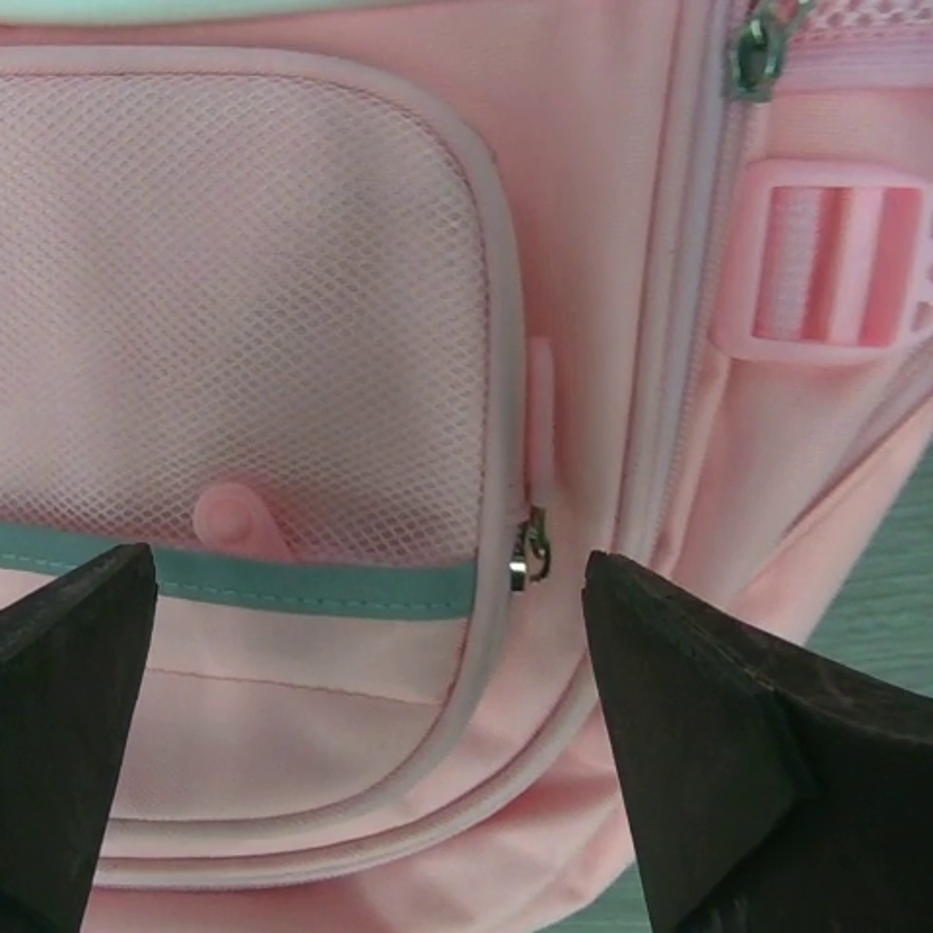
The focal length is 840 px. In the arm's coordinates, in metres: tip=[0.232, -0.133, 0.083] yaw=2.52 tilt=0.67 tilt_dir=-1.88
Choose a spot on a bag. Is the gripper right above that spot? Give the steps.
Bag: pixel (389, 302)
Where the gripper would land: (363, 571)
Error right in the picture ~ 0.003 m
Error up in the picture ~ 0.047 m
Picture right, in the arm's axes = (cos(yaw), sin(yaw)) = (cos(2.52), sin(2.52)) = (-0.813, 0.582)
Picture up, in the arm's axes = (-sin(yaw), cos(yaw)) = (-0.582, -0.813)
Move = error right * picture right + error up * picture up = 0.003 * (-0.813, 0.582) + 0.047 * (-0.582, -0.813) = (-0.030, -0.036) m
Target = tip + move = (0.232, -0.133) + (-0.030, -0.036) = (0.202, -0.169) m
Length of the move = sqrt((-0.030)**2 + (-0.036)**2) = 0.047 m
Lined up (within 0.02 m)? 0.047 >= 0.02, so no
